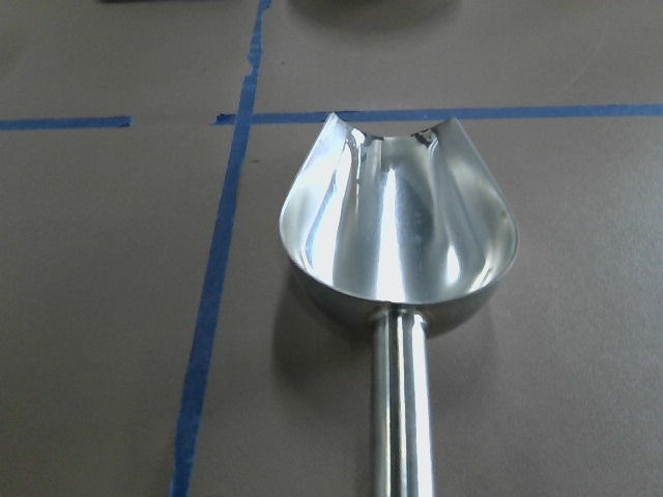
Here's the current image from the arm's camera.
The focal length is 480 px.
Prompt: Work out how far pixel (56, 104) is from the camera's viewpoint.
Response: That's 12.0 in.

Prompt: What's the camera's distance to pixel (264, 267)?
Response: It's roughly 9.0 in from the lens.

Prompt: Depth reading at pixel (13, 122)?
Response: Somewhere near 11.7 in.

Prompt: Depth reading at pixel (248, 189)?
Response: Around 9.9 in.

